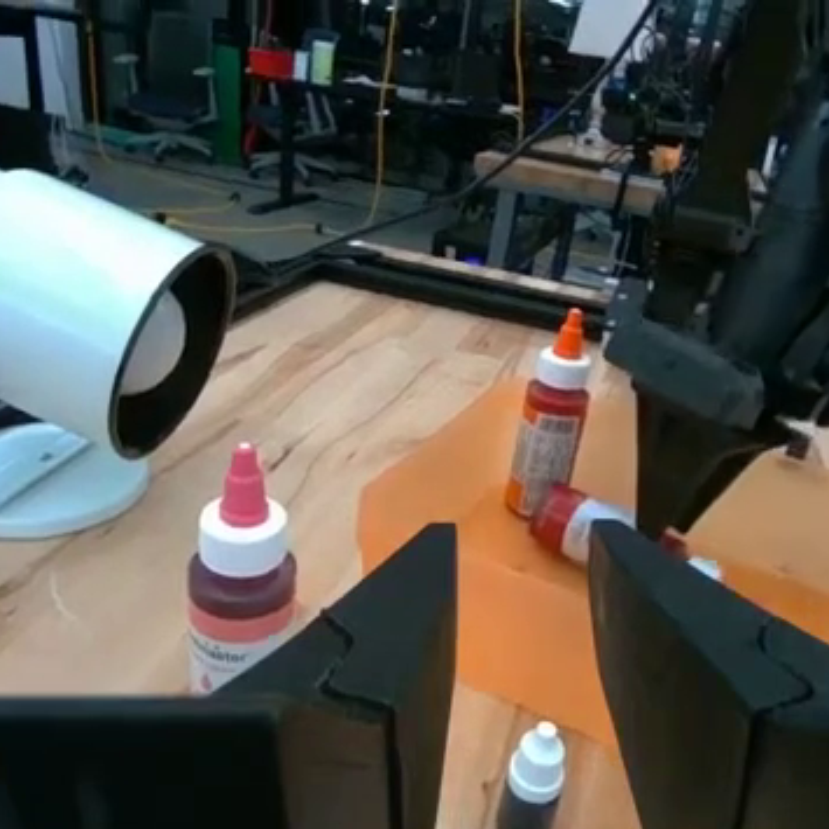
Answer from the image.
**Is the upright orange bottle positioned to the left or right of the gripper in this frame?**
Pretty sure it's right.

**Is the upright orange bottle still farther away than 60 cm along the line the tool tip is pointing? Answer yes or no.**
No

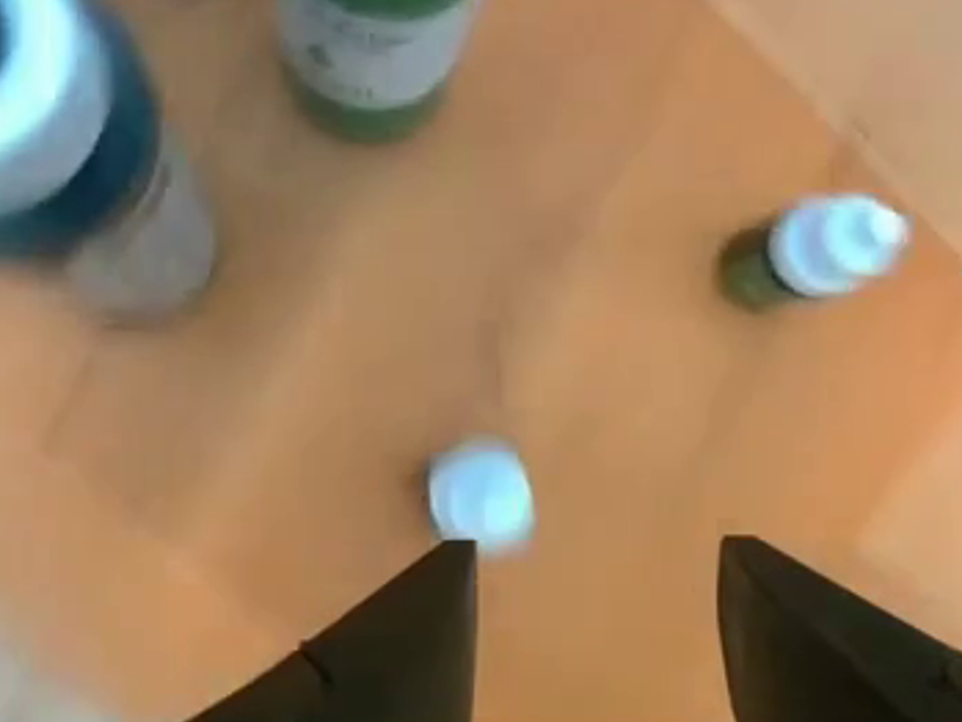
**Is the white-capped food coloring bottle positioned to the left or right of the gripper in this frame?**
Pretty sure it's left.

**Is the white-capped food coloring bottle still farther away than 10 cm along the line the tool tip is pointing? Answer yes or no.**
No

